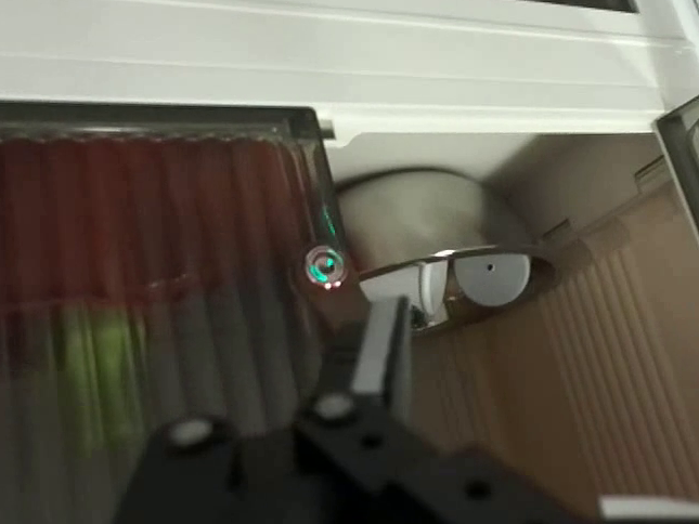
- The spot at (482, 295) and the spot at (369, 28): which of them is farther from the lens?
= spot at (482, 295)
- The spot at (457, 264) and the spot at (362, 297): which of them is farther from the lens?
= spot at (457, 264)
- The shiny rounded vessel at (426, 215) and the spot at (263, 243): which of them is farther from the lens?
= shiny rounded vessel at (426, 215)
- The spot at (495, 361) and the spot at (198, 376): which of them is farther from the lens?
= spot at (495, 361)
